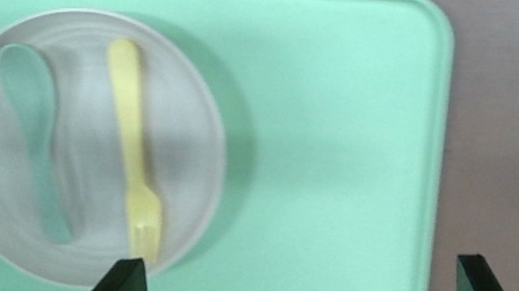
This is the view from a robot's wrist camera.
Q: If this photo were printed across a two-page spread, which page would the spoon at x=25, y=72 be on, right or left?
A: left
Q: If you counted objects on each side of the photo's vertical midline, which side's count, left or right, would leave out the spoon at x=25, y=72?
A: right
